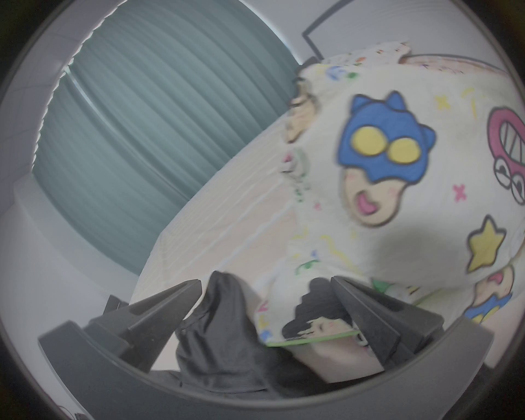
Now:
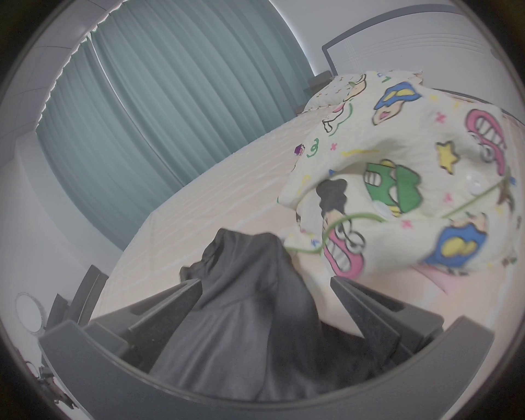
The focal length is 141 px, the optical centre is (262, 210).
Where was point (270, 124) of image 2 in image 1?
[265, 121]
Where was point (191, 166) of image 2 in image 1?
[193, 178]
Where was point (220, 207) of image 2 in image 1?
[232, 213]
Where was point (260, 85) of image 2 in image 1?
[248, 85]
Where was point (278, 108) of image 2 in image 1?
[270, 105]
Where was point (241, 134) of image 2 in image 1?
[238, 138]
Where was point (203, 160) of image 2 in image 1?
[204, 170]
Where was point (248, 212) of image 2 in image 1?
[267, 213]
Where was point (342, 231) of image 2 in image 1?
moved
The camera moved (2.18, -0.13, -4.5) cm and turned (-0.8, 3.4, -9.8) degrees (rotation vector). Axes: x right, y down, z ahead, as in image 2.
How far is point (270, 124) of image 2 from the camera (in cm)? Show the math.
Match in image 1: (265, 121)
Lens distortion: too large to triangulate
Depth by eye: about 122.2 cm
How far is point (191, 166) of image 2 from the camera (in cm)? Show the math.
Match in image 1: (193, 178)
Lens distortion: too large to triangulate
Depth by eye: about 126.9 cm
